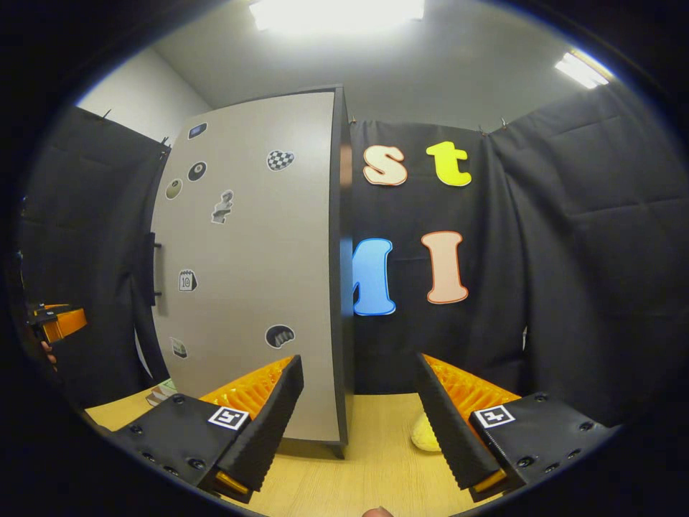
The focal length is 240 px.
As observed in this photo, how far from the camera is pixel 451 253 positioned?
32.18 inches

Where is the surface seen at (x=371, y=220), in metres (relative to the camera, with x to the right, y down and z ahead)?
(0.106, -0.173, 0.885)

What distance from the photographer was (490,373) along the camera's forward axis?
2.181ft

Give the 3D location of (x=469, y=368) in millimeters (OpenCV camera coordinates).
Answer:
(497, 502, 714)

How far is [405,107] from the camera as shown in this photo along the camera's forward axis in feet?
3.284

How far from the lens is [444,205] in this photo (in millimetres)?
857

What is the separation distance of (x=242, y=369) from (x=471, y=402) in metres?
0.363

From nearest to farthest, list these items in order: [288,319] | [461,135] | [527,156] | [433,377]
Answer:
[433,377]
[288,319]
[527,156]
[461,135]

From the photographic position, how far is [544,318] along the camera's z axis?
52.3 cm

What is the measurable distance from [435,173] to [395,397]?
101.0 centimetres

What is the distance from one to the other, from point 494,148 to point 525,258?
65.4 cm

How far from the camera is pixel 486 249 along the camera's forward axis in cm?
78.2

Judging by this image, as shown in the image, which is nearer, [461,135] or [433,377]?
[433,377]

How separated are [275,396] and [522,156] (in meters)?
1.126

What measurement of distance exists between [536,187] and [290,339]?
0.969 metres

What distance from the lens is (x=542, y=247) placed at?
57.9 cm

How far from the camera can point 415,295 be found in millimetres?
816

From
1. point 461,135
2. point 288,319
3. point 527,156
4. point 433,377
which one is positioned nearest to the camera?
point 433,377

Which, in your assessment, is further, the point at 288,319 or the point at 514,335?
the point at 514,335

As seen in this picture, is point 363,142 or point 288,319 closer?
point 288,319

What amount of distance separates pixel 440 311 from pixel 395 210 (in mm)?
482

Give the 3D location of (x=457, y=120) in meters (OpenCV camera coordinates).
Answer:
(0.631, -0.906, 0.966)

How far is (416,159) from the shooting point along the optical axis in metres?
0.917
